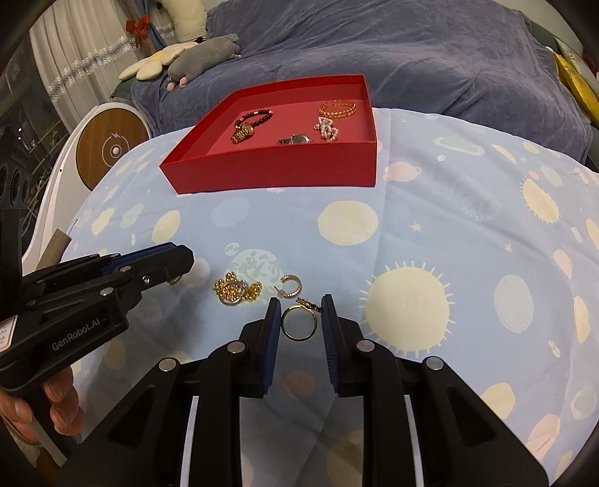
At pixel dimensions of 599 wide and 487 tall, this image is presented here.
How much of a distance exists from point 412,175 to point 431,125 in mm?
124

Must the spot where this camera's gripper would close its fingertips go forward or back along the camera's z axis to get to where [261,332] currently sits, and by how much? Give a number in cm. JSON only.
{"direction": "back", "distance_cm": 3.7}

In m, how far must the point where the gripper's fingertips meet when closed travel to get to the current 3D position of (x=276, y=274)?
0.05

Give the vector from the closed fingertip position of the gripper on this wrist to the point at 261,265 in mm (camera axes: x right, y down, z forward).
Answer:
(-31, -19, 51)

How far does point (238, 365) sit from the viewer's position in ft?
0.24

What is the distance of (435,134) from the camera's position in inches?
9.26

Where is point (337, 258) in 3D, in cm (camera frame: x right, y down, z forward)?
(2.8, 1.1, 17.1)

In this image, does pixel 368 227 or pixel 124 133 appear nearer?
pixel 368 227

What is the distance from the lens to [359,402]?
0.11m

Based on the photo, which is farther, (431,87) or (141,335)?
(431,87)

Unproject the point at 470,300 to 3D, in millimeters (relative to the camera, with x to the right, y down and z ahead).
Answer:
(121, 41, 128)

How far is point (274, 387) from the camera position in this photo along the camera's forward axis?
0.408 ft

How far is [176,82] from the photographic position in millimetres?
854

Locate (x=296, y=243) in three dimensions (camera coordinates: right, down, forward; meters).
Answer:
(-0.003, 0.000, 0.186)

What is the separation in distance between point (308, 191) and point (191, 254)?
12.6 centimetres

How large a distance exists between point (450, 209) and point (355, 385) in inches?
6.93

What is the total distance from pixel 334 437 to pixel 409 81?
838 mm

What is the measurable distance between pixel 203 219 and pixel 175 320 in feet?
0.35

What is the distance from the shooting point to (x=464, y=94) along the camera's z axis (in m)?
0.49

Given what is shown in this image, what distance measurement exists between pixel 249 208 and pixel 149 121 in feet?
3.90

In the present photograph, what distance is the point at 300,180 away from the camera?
216 millimetres

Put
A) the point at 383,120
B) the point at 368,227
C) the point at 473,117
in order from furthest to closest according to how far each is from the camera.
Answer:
1. the point at 473,117
2. the point at 383,120
3. the point at 368,227

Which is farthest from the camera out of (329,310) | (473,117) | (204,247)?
(473,117)

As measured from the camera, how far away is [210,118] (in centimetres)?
30.5

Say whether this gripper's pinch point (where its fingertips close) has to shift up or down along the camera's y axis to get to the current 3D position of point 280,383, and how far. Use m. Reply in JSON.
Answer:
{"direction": "down", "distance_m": 0.052}

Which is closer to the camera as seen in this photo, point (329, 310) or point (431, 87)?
point (329, 310)

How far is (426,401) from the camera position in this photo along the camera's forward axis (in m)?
0.05
